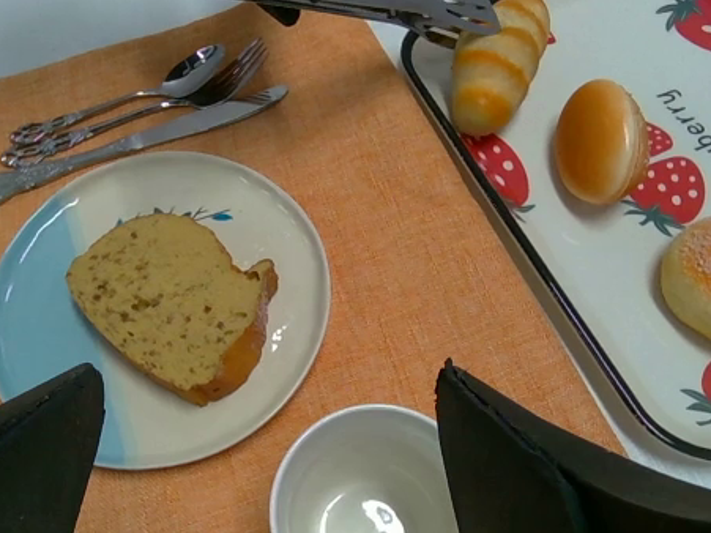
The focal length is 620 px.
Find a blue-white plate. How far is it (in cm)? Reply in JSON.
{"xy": [35, 319], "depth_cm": 37.5}
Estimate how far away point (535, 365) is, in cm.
34.1
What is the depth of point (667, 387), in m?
0.34
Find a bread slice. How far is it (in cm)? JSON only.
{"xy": [169, 300], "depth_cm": 34.8}
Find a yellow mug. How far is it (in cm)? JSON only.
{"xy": [374, 516], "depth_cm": 31.2}
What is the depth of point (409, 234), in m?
0.39
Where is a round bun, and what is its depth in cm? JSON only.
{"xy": [601, 137], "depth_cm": 37.1}
